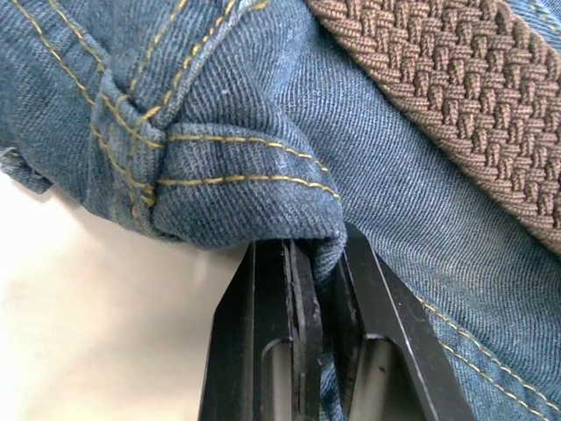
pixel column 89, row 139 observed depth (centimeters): 7.2
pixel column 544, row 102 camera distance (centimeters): 7.9
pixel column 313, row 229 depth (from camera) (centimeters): 6.4
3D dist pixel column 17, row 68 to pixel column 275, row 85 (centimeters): 5.5
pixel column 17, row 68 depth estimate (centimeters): 7.2
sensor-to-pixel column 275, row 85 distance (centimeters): 7.6
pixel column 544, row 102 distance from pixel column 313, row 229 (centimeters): 6.4
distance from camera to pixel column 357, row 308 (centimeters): 6.2
